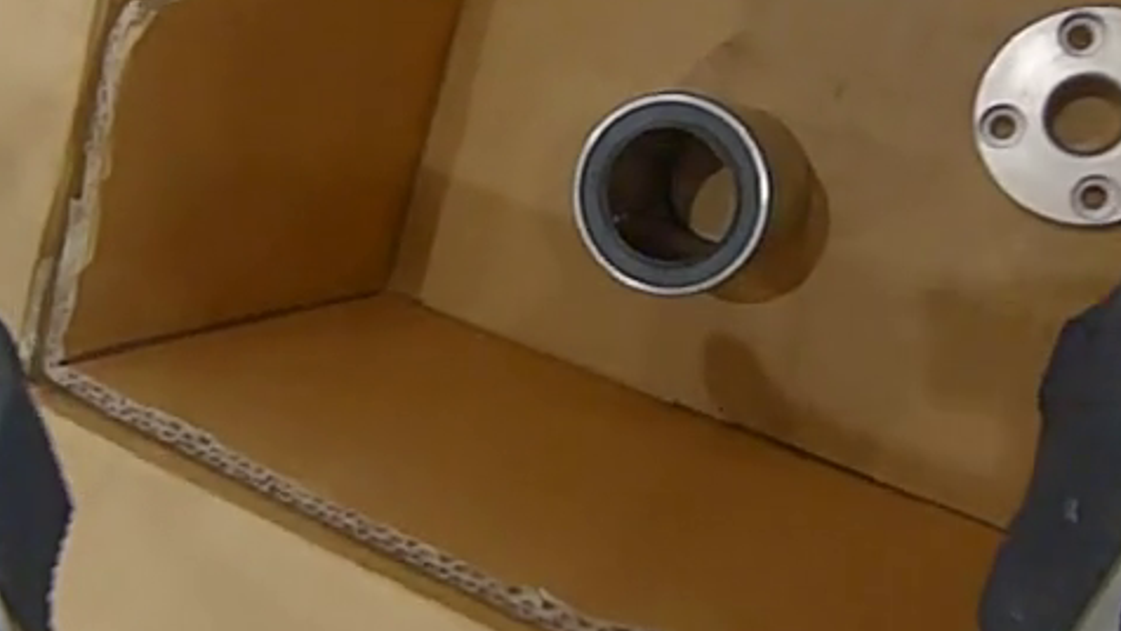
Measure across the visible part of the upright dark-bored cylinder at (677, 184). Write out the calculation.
Real size ≈ 5.1 cm
Edges: (631, 289), (714, 102)
Size in pixels = √((714 − 631)² + (289 − 102)²) = 205 px
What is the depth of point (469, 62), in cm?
37.7
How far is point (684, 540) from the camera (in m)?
0.264
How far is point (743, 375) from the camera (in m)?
0.351
